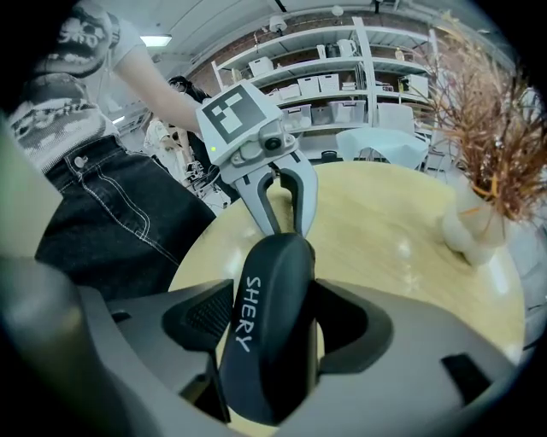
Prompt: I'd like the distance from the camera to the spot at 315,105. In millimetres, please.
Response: about 1372 millimetres

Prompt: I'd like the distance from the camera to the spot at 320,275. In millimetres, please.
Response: about 133 millimetres

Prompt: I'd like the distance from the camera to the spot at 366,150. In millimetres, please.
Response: about 595 millimetres

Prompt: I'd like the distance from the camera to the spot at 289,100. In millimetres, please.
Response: about 1342 millimetres

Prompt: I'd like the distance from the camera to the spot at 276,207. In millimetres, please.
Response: about 239 millimetres

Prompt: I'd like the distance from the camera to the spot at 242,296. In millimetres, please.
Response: about 79 millimetres

